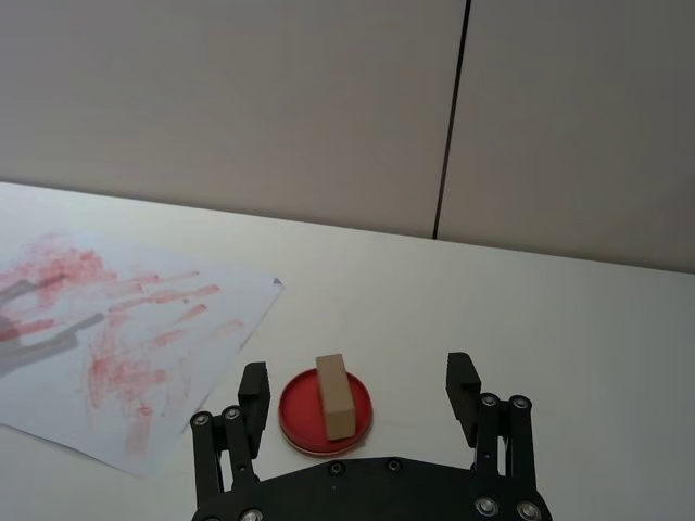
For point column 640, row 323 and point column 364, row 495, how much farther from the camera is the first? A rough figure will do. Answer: 274 mm
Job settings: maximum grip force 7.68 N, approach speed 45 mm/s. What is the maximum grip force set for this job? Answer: 7.68 N
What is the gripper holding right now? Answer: Nothing
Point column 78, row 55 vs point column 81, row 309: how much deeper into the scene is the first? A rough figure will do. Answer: 93 mm
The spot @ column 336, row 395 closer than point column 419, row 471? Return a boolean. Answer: False
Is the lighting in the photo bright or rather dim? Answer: Rather dim
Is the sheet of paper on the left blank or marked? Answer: Marked with red smears
